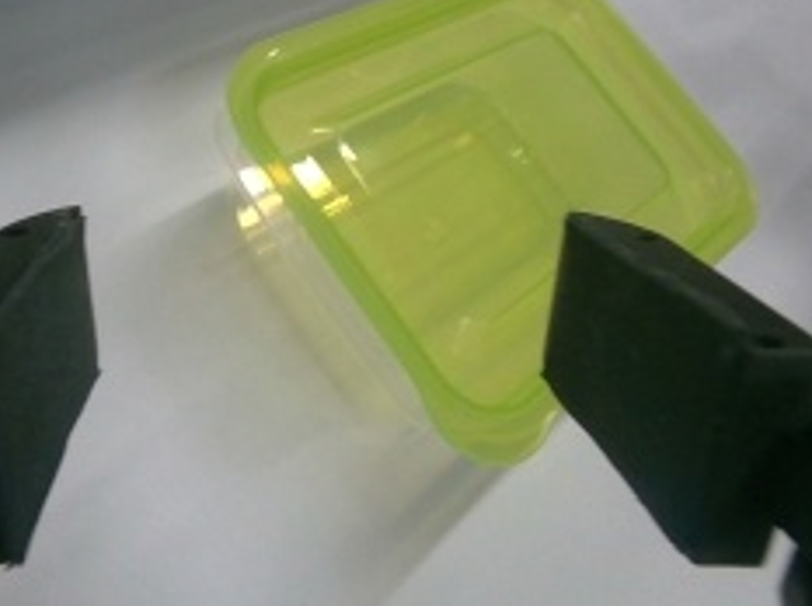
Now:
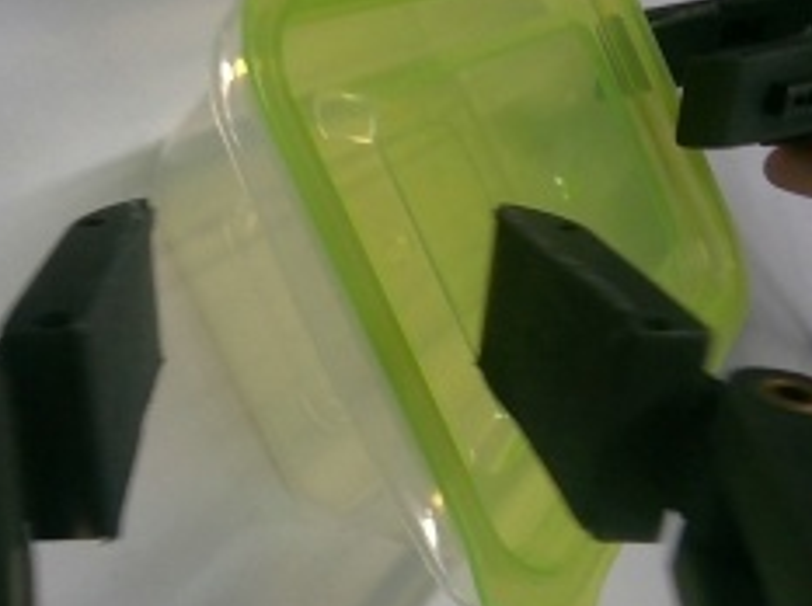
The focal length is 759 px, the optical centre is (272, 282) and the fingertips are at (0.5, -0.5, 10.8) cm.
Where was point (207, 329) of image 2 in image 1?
[276, 302]
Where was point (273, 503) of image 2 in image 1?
[341, 414]
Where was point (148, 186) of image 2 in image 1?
[221, 216]
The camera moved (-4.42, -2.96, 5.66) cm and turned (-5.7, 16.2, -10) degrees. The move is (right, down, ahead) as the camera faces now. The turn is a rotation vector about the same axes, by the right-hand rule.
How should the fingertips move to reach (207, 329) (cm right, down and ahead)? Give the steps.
Same point in image 1: (276, 302)
Lens distortion: small
Corrected for the turn = (276, 302) rotated by (5.7, -16.2, 10) degrees = (60, 207)
Parallax in x = 60 - 207 = -147 px
Pixels from centre = 60 - 272 = -212 px
Depth = (focal length · move right - pixels from centre · move ahead) / parallax = (759 · (-4.42) - (-212) · 5.66) / (-147) = (-3354.78 - (-1199.92)) / (-147) = -2154.86 / (-147) = 14.7 cm
Right of the camera = (x - centre x) · depth / focal length = (207 - 272) · 14.7 / 759 = -1.3 cm
Down from the camera = (y - centre y) · depth / focal length = (329 - 282) · 14.7 / 759 = 0.9 cm
From the fingertips = (right, down, depth) - fingertips = (-1.3, 0.9, 14.7) - (0.5, -0.5, 10.8) = (-1.8, 1.4, 3.9) cm
Would the fingertips close on that exact spot? no
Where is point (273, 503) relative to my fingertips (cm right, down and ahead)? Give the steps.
Same point in image 1: (341, 414)
Lens distortion: small
Corrected for the turn = (341, 414) rotated by (5.7, -16.2, 10) degrees = (108, 330)
Parallax in y = 330 - 503 = -173 px
Pixels from centre = 330 - 282 = 48 px
Depth = (focal length · move down - pixels from centre · move ahead) / parallax = (759 · (-2.96) - 48 · 5.66) / (-173) = (-2246.64 - 271.68) / (-173) = -2518.32 / (-173) = 14.6 cm
Right of the camera = (x - centre x) · depth / focal length = (273 - 272) · 14.6 / 759 = 0.0 cm
Down from the camera = (y - centre y) · depth / focal length = (503 - 282) · 14.6 / 759 = 4.3 cm
From the fingertips = (right, down, depth) - fingertips = (0.0, 4.3, 14.6) - (0.5, -0.5, 10.8) = (-0.5, 4.8, 3.8) cm
Would the fingertips close on that exact spot? no
